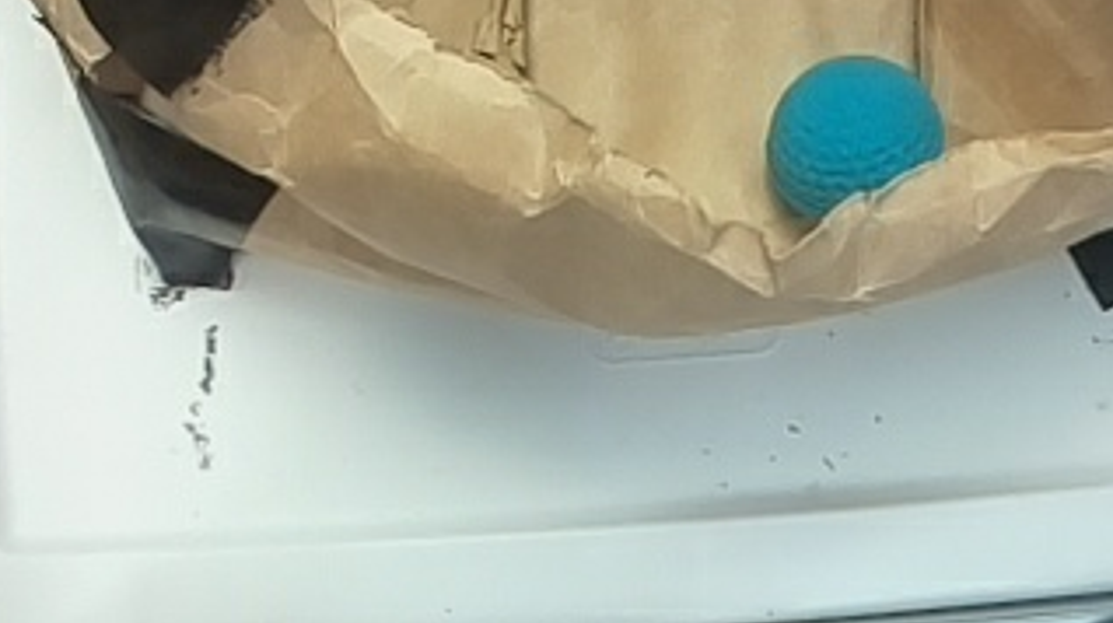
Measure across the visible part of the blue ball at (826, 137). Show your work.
Actual span ≈ 3.9 cm
Endpoints: (772, 165), (925, 89)
Span in pixels = √((925 - 772)² + (165 - 89)²) = 171 px
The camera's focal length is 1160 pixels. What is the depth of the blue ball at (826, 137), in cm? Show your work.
Distance = focal length · actual span / span in pixels = 1160 · 3.9 / 171 = 26.5 cm
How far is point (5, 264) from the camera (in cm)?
30.1
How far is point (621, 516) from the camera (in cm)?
28.9
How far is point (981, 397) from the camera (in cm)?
29.0
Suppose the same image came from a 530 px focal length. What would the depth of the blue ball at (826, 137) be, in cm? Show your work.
Distance = focal length · actual span / span in pixels = 530 · 3.9 / 171 = 12.1 cm
